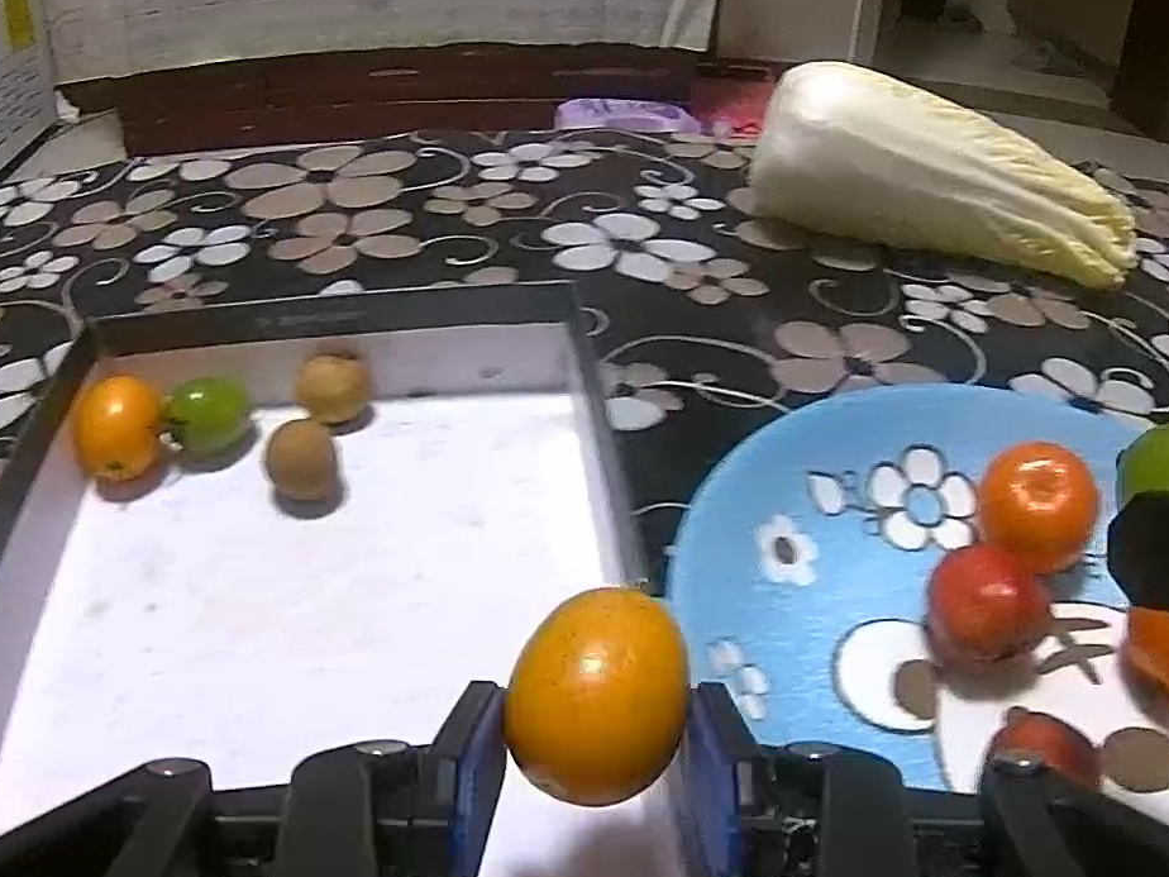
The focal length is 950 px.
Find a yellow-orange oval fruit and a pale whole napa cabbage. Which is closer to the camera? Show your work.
Yellow-orange oval fruit: at (602, 682), depth ~ 14.5 cm
Pale whole napa cabbage: at (863, 156), depth ~ 41.0 cm
Compare the depths: 14.5 < 41.0
Closer: yellow-orange oval fruit
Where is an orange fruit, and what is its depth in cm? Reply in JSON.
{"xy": [118, 419], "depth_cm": 27.5}
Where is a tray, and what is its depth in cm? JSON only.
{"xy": [189, 619], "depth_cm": 25.0}
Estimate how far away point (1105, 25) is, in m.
2.528
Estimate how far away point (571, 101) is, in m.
1.717
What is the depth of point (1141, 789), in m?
0.212
